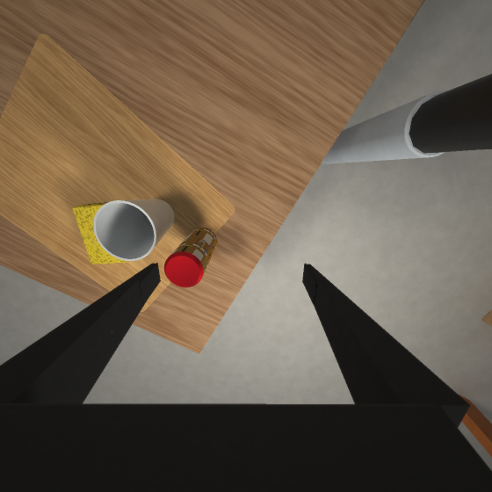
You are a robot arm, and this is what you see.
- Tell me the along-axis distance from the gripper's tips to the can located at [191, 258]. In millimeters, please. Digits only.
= 121
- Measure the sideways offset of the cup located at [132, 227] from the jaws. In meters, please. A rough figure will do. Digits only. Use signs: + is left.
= +0.18
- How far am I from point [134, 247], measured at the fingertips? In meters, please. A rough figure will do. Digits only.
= 0.25
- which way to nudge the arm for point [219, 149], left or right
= left
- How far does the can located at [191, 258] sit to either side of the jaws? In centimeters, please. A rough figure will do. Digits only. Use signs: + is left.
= +6
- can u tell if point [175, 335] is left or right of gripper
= left
